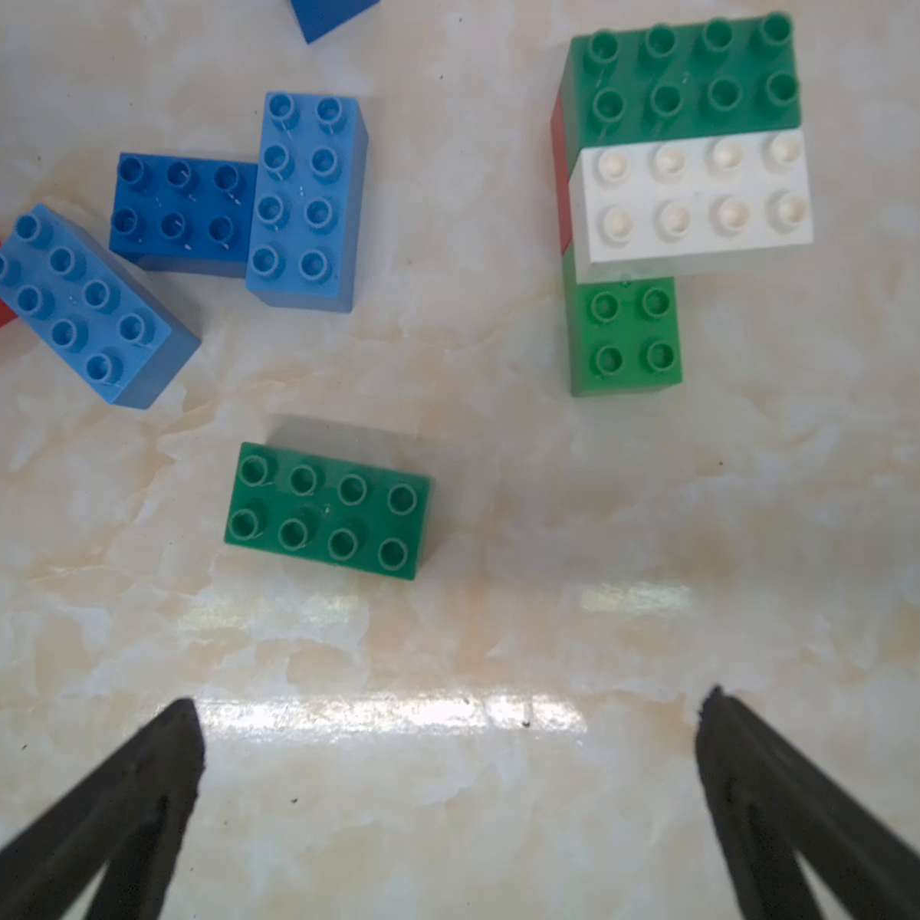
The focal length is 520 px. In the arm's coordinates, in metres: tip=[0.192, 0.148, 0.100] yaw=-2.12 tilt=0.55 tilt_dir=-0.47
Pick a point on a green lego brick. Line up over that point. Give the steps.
Green lego brick: pixel (320, 509)
Going straight down, the gripper lands at: (471, 617)
Offset right in the picture ≈ -0.049 m
Offset up in the picture ≈ 0.037 m
Picture right, in the arm's axes = (cos(yaw), sin(yaw)) = (cos(-2.12), sin(-2.12)) = (-0.522, -0.853)
Picture up, in the arm's axes = (-sin(yaw), cos(yaw)) = (0.853, -0.522)
Move = offset right × picture right + offset up × picture up = -0.049 × (-0.522, -0.853) + 0.037 × (0.853, -0.522) = (0.057, 0.022) m
New position = tip + move = (0.192, 0.148) + (0.057, 0.022) = (0.249, 0.170) m
Distance to move = √(0.057² + 0.022²) = 0.061 m
Lined up before moving (within 0.02 m)? 0.061 ≥ 0.02, so no
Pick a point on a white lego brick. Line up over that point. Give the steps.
White lego brick: pixel (668, 202)
Going straight down, the gripper lands at: (471, 617)
Offset right in the picture ≈ 0.059 m
Offset up in the picture ≈ 0.123 m
Picture right, in the arm's axes = (cos(yaw), sin(yaw)) = (cos(-2.12), sin(-2.12)) = (-0.522, -0.853)
Picture up, in the arm's axes = (-sin(yaw), cos(yaw)) = (0.853, -0.522)
Move = offset right × picture right + offset up × picture up = 0.059 × (-0.522, -0.853) + 0.123 × (0.853, -0.522) = (0.074, -0.115) m
New position = tip + move = (0.192, 0.148) + (0.074, -0.115) = (0.266, 0.033) m
Distance to move = √(0.074² + (-0.115)²) = 0.137 m
Lined up before moving (within 0.02 m)? 0.137 ≥ 0.02, so no
